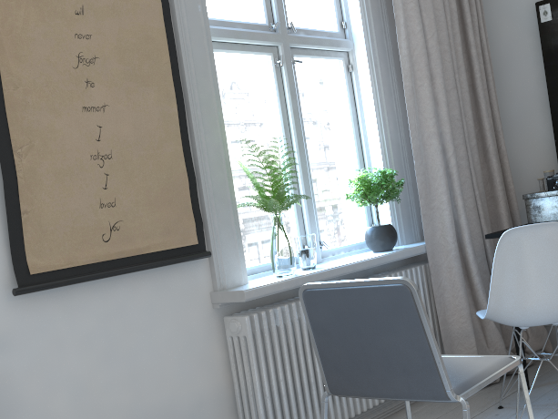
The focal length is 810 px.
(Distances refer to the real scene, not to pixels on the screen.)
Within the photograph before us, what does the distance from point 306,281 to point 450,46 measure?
164 cm

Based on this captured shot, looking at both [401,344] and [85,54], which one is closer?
[401,344]

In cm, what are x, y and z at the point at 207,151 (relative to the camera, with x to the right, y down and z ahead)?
(-27, -22, 312)

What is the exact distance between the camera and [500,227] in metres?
4.20

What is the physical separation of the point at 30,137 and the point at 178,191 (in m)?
0.60

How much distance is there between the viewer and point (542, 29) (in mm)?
4215

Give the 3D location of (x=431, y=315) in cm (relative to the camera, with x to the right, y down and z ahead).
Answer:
(74, 52, 389)

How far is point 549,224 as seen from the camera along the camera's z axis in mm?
3025

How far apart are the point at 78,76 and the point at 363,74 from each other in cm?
170

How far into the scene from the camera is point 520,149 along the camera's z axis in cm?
443

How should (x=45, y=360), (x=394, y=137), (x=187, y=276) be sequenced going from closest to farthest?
1. (x=45, y=360)
2. (x=187, y=276)
3. (x=394, y=137)

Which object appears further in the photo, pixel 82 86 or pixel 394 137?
pixel 394 137

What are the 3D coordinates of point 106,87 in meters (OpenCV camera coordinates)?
(-0.58, -0.41, 2.79)

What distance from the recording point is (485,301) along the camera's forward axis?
12.9ft

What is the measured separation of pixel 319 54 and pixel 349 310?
1878mm

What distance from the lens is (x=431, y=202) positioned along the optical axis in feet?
12.7

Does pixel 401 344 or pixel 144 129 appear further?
pixel 144 129

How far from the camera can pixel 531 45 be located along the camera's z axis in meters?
4.32

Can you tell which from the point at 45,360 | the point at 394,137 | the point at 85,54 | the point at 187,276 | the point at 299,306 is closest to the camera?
the point at 45,360

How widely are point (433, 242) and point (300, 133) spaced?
85 cm

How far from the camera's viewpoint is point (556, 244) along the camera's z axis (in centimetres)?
306

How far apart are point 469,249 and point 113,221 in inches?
74.5

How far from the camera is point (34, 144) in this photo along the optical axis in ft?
8.43
